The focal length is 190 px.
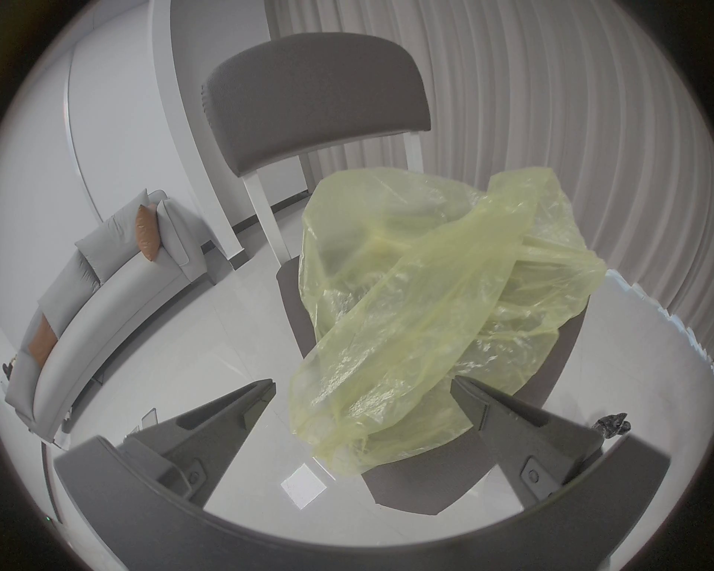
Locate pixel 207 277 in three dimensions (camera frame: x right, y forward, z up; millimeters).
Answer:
(-1011, 1092, 60)

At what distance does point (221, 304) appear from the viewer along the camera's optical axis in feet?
3.201

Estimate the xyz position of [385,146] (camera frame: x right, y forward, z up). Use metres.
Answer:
(0.213, 1.219, 1.039)

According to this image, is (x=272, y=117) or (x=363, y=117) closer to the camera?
(x=272, y=117)

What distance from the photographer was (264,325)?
815 mm

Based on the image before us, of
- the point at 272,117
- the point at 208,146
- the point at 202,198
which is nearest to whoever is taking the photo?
the point at 272,117

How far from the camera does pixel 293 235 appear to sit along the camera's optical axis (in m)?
1.444

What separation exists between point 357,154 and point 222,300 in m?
1.484

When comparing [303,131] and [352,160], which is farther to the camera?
[352,160]

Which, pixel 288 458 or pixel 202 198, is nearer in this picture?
pixel 288 458

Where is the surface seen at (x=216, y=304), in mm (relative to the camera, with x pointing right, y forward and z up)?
(-837, 981, -106)

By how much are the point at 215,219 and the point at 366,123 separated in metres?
1.196

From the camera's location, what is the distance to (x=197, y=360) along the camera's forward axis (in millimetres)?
705

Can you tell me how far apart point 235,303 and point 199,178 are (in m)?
0.781

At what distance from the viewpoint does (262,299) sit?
949 mm

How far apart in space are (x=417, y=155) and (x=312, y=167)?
6.192 ft

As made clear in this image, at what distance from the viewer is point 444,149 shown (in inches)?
39.10

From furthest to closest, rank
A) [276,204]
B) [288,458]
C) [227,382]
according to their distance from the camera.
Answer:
[276,204] → [227,382] → [288,458]

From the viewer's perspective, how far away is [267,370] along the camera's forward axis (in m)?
0.647

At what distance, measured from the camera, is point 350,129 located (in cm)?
25.2

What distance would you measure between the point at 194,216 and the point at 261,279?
78.9 cm

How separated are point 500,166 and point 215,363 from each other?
1.775m

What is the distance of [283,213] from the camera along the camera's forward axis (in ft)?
6.266
